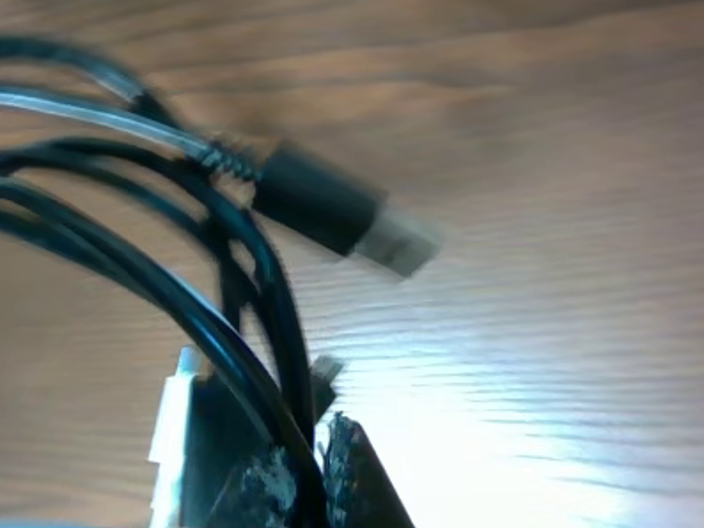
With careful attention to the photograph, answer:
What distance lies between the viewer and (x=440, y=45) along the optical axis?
9.51 inches

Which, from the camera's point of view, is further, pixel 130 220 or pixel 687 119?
pixel 130 220

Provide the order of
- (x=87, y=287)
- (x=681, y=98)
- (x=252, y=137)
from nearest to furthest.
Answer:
1. (x=681, y=98)
2. (x=252, y=137)
3. (x=87, y=287)

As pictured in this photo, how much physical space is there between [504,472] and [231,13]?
23.8 centimetres

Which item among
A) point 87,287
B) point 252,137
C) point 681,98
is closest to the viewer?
point 681,98

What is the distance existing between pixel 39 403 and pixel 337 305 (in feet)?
0.627

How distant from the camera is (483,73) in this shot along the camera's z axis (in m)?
0.239

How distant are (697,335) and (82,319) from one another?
0.939 feet

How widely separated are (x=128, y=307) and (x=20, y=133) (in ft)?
0.372

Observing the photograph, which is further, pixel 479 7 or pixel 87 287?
pixel 87 287

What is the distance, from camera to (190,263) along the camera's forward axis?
27.9cm

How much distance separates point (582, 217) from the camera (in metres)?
0.236

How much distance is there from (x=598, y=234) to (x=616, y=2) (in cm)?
8.6

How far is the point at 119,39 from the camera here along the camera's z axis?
10.90 inches

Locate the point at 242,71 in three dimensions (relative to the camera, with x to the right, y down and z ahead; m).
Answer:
(-0.051, -0.089, 0.263)

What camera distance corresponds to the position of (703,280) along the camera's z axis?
0.228 m

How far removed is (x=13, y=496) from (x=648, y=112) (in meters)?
0.387

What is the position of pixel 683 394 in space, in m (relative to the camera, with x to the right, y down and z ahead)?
(0.127, 0.051, 0.234)

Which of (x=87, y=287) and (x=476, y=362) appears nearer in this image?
(x=476, y=362)

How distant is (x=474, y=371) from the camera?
0.252 metres

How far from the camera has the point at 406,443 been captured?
0.263m

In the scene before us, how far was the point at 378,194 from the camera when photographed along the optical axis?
10.00 inches

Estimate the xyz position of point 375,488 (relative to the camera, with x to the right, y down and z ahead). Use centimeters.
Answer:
(0.3, 2.8, 7.3)
